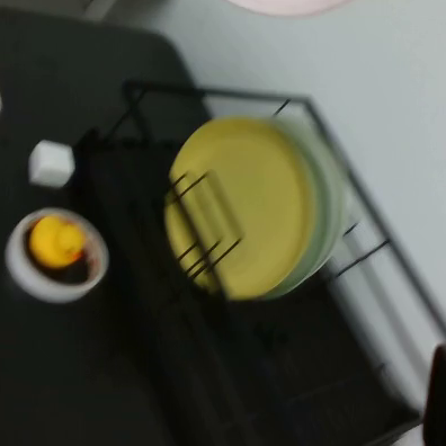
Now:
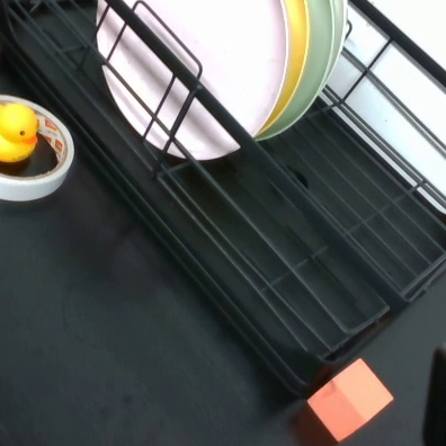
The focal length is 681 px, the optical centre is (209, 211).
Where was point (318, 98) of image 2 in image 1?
[316, 267]
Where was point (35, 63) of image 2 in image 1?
[97, 190]
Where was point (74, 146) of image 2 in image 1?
[107, 267]
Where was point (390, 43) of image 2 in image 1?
[384, 244]
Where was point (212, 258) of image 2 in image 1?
[183, 390]
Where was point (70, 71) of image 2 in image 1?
[121, 202]
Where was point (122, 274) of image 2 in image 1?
[109, 383]
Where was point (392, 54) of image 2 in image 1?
[383, 254]
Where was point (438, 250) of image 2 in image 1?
[373, 433]
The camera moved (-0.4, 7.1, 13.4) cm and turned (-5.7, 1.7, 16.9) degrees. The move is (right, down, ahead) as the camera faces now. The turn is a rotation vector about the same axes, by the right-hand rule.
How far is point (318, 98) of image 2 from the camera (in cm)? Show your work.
Match in image 1: (316, 267)
Lens distortion: small
Without the rotation = (316, 267) rotated by (5.7, -1.7, -16.9) degrees = (297, 170)
Shift in y = 170 - 98 = 72 px
Pixels from centre = 170 - 211 = -41 px
Depth = (focal length · move down - pixels from centre · move ahead) / shift = (681 · 7.1 - (-41) · 13.4) / 72 = (4835.1 - (-549.4)) / 72 = 5384.5 / 72 = 74.8 cm
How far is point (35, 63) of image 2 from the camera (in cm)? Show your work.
Match in image 1: (97, 190)
Lens distortion: small
Without the rotation = (97, 190) rotated by (5.7, -1.7, -16.9) degrees = (64, 159)
Shift in y = 159 - 63 = 96 px
Pixels from centre = 159 - 211 = -52 px
Depth = (focal length · move down - pixels from centre · move ahead) / shift = (681 · 7.1 - (-52) · 13.4) / 96 = (4835.1 - (-696.8)) / 96 = 5531.9 / 96 = 57.6 cm
